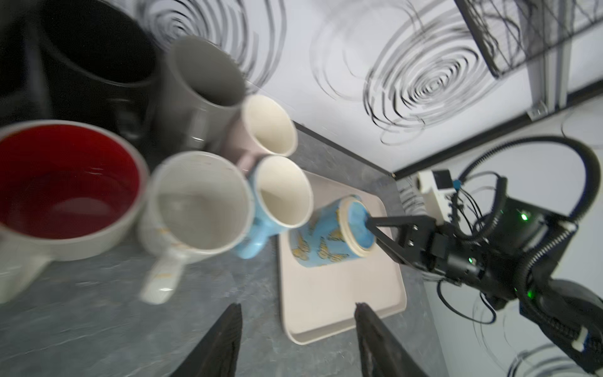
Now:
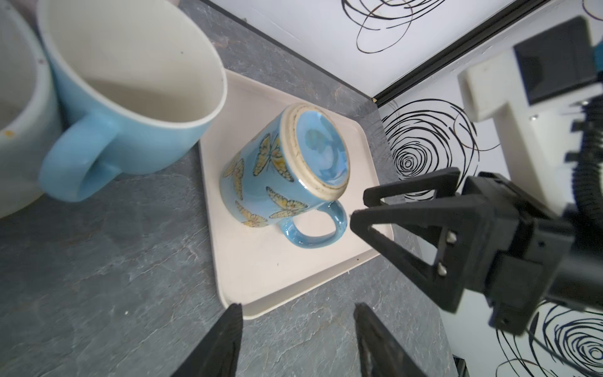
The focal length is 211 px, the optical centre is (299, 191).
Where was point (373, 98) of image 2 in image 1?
[392, 173]
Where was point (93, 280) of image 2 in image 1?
[223, 299]
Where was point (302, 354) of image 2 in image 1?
out of view
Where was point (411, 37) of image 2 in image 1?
[424, 137]
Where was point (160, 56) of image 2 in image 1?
[277, 179]
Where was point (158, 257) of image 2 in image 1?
[252, 290]
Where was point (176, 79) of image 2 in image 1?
[281, 189]
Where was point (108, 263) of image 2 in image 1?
[230, 290]
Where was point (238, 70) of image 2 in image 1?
[299, 164]
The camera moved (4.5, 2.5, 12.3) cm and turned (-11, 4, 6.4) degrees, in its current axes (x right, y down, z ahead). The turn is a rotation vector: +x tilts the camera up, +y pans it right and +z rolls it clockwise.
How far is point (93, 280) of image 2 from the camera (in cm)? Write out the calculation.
Same point in image 1: (223, 299)
Lens distortion: small, but non-square pixels can throw off triangulation
Depth ≈ 14.8 cm
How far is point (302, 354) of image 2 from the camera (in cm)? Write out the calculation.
Same point in image 1: out of view, so can't triangulate
Depth ≈ 24.3 cm
